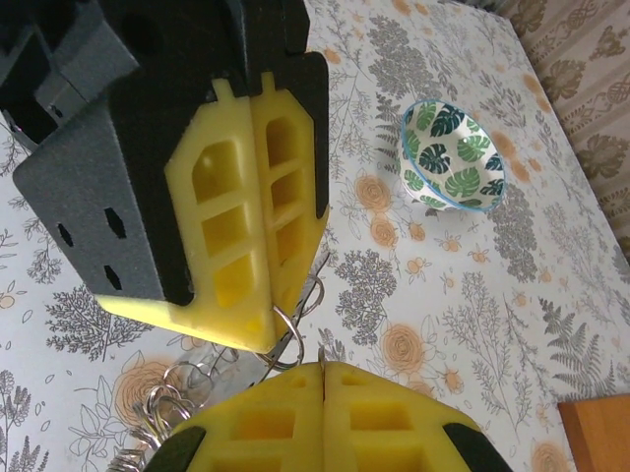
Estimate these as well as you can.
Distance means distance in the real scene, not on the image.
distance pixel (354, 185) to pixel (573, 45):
48.2 cm
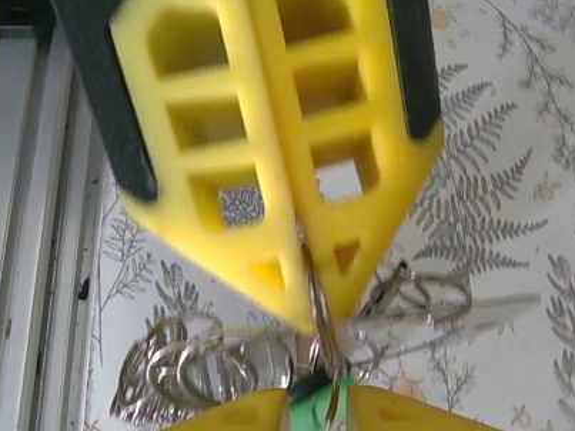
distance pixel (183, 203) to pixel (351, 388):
3.9 cm
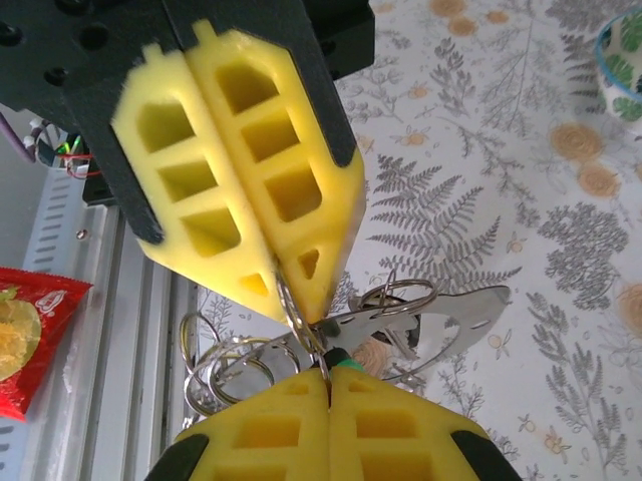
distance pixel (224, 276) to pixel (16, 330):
27.5 cm
